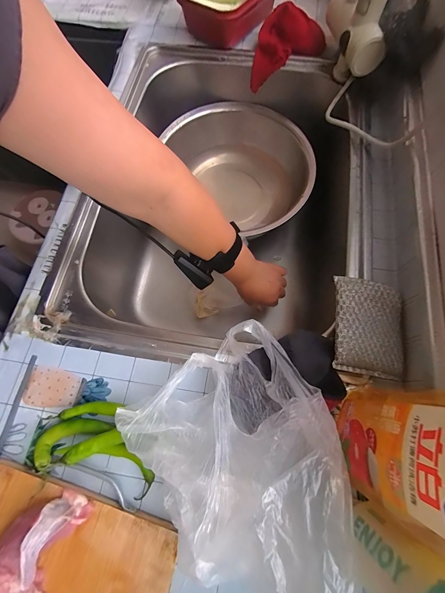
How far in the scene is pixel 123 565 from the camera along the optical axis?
0.270 metres

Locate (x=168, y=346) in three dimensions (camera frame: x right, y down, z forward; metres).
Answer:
(-0.071, 0.066, 0.351)

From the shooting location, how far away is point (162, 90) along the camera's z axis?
1.896 feet

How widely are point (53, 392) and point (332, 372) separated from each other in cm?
35.2

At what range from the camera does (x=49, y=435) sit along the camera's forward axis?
312 millimetres

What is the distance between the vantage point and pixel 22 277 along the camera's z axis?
0.426 metres

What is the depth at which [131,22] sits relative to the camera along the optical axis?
586 millimetres

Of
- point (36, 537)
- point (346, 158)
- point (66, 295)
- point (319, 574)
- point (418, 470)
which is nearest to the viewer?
point (418, 470)

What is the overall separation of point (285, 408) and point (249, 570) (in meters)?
0.139

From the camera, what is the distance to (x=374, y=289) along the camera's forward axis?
35.3cm

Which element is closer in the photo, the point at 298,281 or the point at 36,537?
the point at 36,537

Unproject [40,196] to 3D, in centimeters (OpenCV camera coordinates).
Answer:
(-72.0, -39.3, 105.0)

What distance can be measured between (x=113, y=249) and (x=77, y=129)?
0.295 meters

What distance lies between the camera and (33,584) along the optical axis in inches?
10.24

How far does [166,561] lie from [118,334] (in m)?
0.249

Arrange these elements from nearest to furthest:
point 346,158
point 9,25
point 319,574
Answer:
point 9,25
point 319,574
point 346,158

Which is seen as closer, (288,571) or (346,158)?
(288,571)

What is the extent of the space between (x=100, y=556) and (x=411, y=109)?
0.696m

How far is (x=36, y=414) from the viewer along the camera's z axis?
0.334 metres

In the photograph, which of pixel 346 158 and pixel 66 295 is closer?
pixel 66 295

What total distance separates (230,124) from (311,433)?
65.1 cm

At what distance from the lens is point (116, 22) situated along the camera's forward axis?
596 millimetres

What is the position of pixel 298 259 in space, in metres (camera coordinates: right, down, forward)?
(0.177, -0.087, 0.619)
